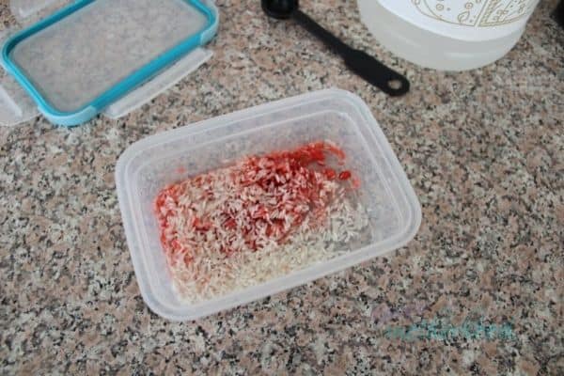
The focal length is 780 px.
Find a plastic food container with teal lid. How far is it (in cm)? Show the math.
Position in the image: (265, 140)
Edges: (124, 216), (398, 163)
Apparent size = √((398 - 124)² + (216 - 163)²) = 279 px
Real size ≈ 16.5 cm
Distance = focal length · real size / apparent size = 780 · 16.5 / 279 = 46.1 cm
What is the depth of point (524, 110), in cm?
50.8
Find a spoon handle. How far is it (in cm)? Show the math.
Position in the image: (357, 59)
Edges: (292, 13), (406, 92)
Apparent size = √((406 - 292)² + (92 - 13)²) = 139 px
Real size ≈ 9.0 cm
Distance = focal length · real size / apparent size = 780 · 9.0 / 139 = 50.5 cm
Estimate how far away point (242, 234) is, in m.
0.451
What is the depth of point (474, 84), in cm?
51.5
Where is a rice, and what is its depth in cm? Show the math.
Position in the image: (258, 221)
Edges: (165, 253), (357, 185)
Apparent size = √((357 - 165)² + (253 - 185)²) = 204 px
Real size ≈ 11.9 cm
Distance = focal length · real size / apparent size = 780 · 11.9 / 204 = 45.5 cm
